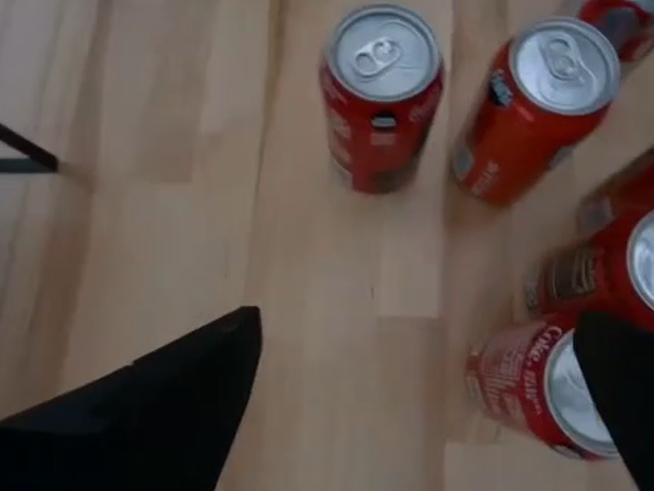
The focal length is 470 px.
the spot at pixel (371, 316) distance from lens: 31.6 centimetres
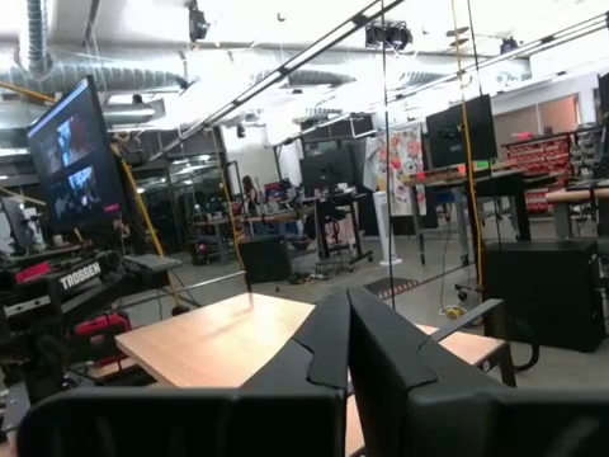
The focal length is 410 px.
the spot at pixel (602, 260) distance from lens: 228.5 centimetres
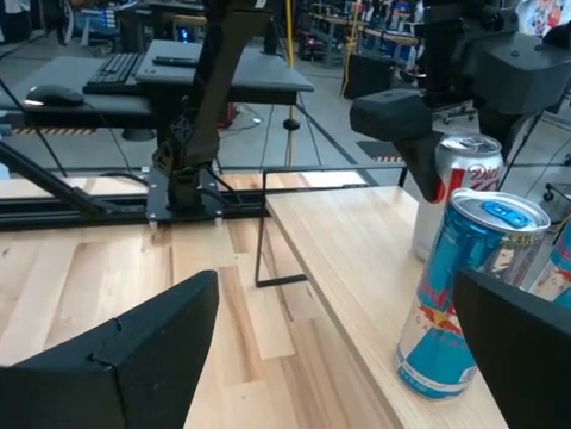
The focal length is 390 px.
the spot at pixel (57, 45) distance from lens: 472.2 centimetres
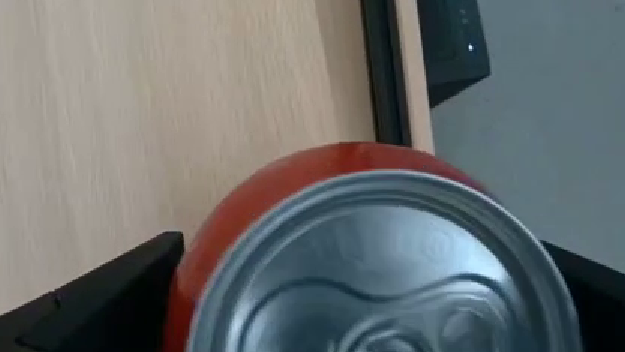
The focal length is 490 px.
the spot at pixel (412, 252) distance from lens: 7.3 centimetres
